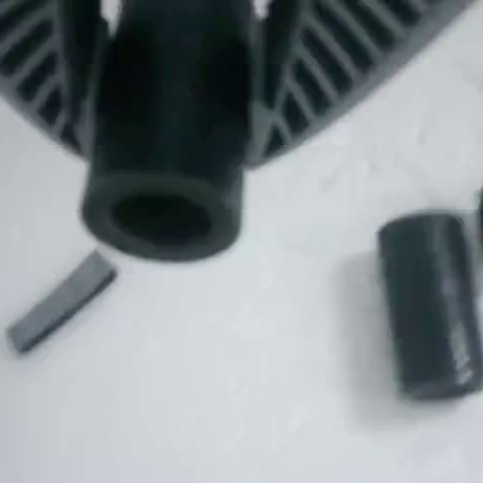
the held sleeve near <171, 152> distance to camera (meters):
0.104
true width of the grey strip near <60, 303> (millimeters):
14
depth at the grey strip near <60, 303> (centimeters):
20.3
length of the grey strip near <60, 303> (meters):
0.060
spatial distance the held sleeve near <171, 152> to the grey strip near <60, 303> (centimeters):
13.1
